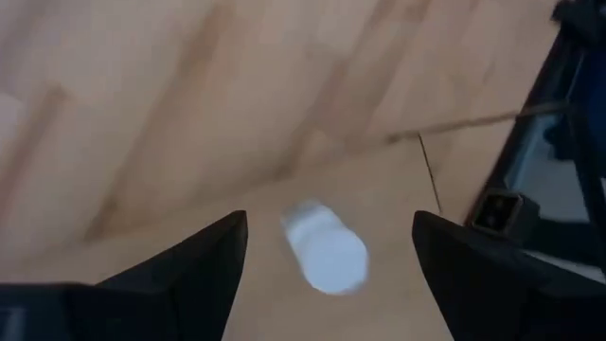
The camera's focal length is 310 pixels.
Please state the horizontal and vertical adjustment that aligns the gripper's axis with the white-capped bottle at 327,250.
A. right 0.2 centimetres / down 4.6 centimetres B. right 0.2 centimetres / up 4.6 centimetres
A
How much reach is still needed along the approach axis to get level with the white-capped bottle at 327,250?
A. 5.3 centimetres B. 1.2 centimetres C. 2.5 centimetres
A
